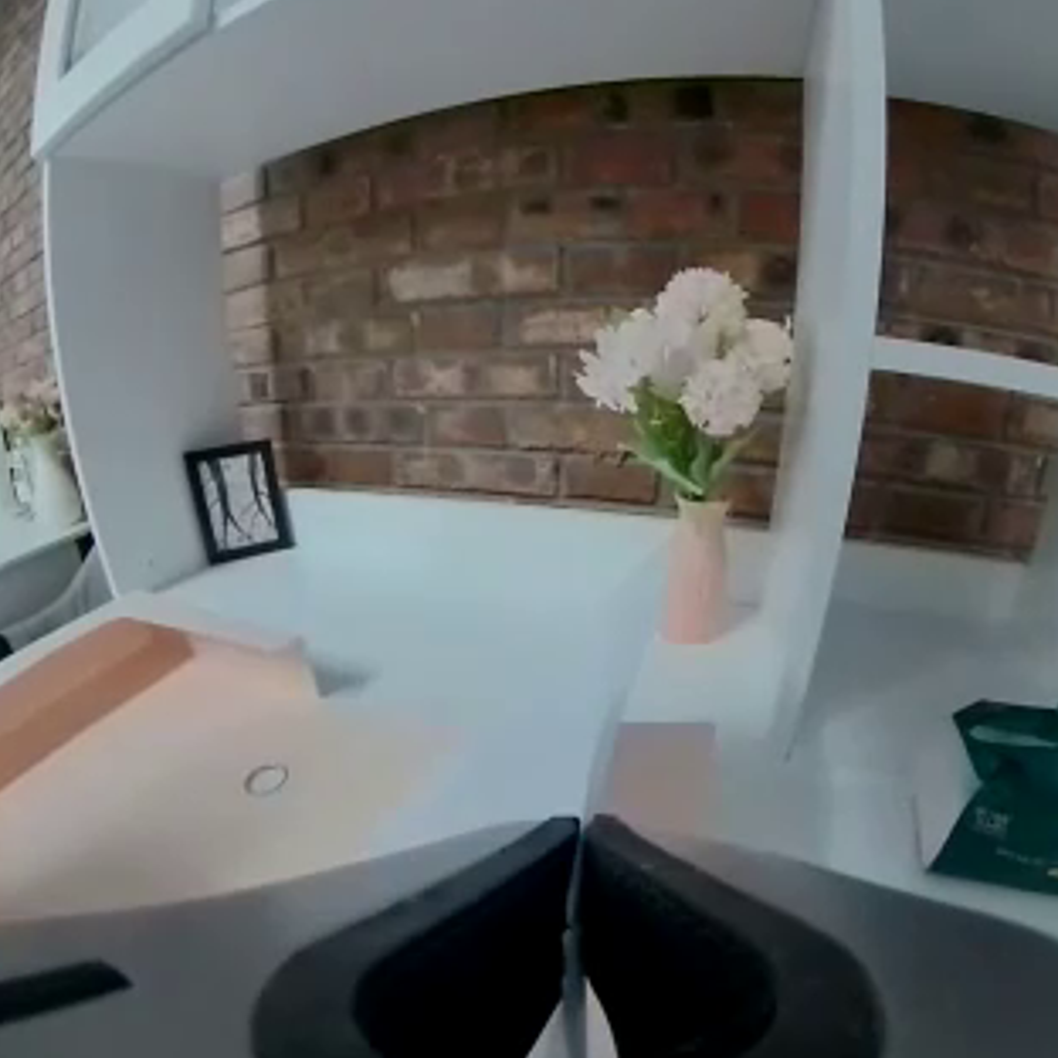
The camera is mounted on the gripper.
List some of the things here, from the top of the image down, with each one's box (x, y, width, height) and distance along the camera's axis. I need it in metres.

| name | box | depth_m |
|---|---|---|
| white flower bouquet | [576, 268, 218, 234] | 0.297 |
| black picture frame | [183, 441, 112, 122] | 0.598 |
| pink vase | [661, 495, 68, 149] | 0.433 |

